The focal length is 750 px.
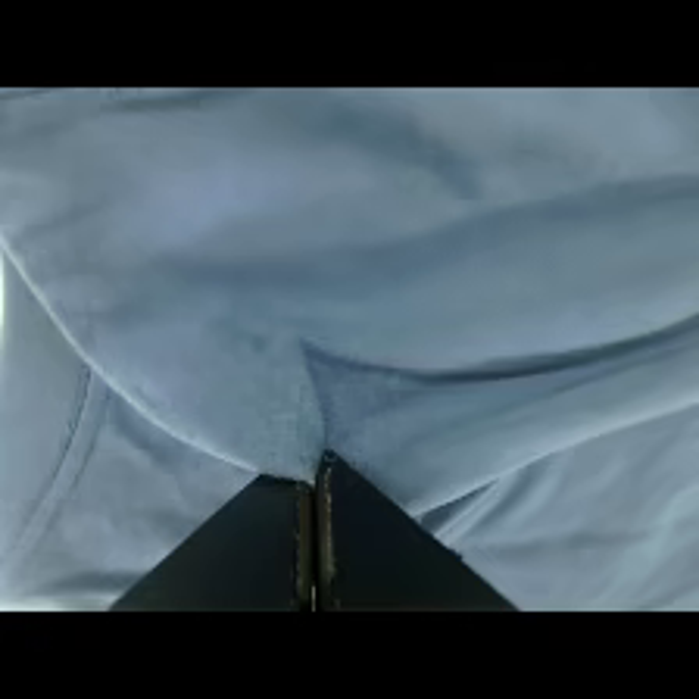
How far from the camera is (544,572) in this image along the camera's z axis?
0.825 ft

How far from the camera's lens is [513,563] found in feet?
0.82
